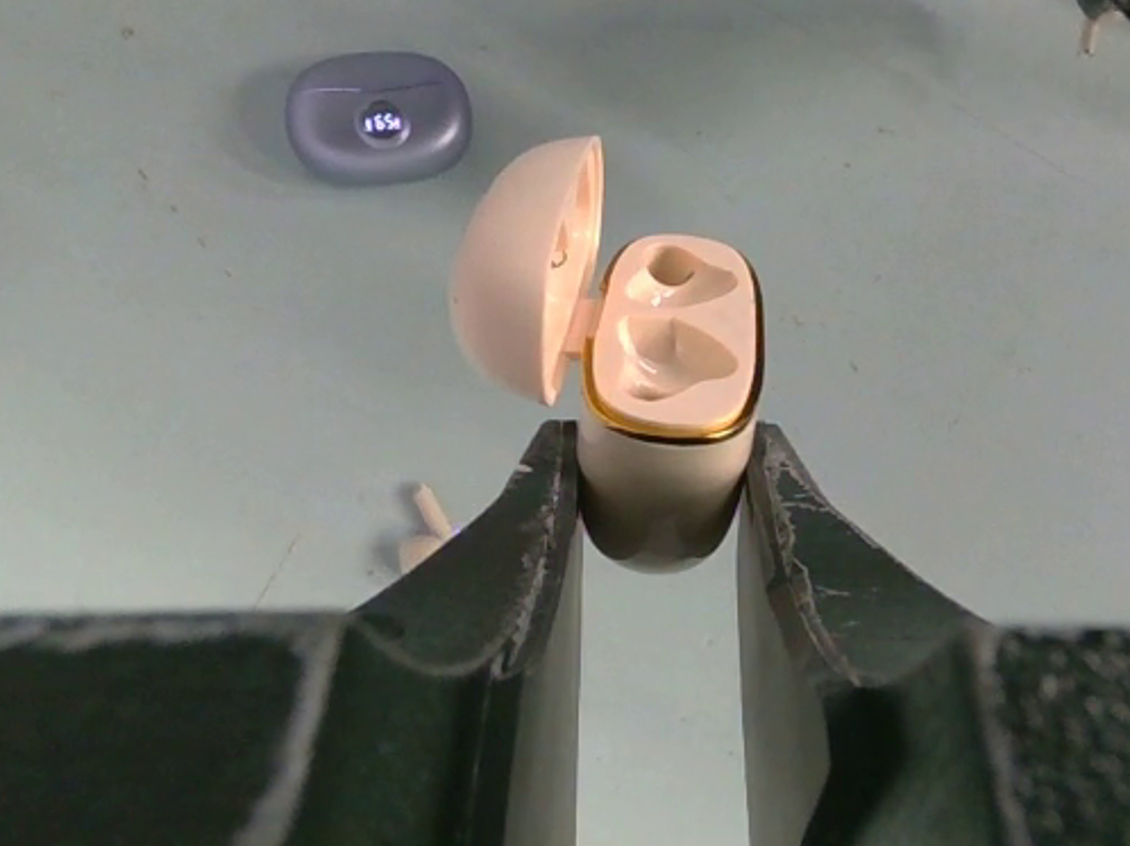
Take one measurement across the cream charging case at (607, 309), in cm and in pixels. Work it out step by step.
True span ≈ 5.1 cm
Edges: (510, 166), (737, 500)
Apparent span = √((737 − 510)² + (500 − 166)²) = 404 px
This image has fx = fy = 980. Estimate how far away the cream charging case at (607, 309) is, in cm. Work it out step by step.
Depth = focal length × true span ÷ apparent span = 980 × 5.1 ÷ 404 = 12.4 cm
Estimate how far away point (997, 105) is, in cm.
43.8
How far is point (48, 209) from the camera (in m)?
0.325
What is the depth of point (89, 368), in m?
0.313
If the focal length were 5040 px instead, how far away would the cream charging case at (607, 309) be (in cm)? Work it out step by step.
Depth = focal length × true span ÷ apparent span = 5040 × 5.1 ÷ 404 = 63.6 cm
